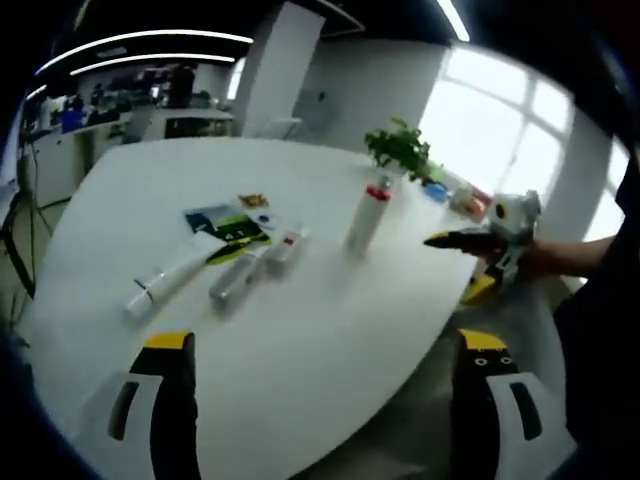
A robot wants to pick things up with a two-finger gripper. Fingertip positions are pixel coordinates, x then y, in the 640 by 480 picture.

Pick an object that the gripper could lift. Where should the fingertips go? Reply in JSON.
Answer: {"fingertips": [[251, 247], [293, 275]]}

